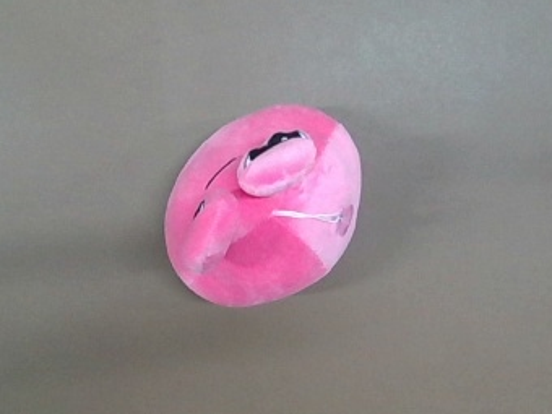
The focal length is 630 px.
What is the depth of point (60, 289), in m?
0.631
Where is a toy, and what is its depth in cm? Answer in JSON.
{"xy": [263, 202], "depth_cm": 45.5}
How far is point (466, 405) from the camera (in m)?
0.649
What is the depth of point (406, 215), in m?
0.622
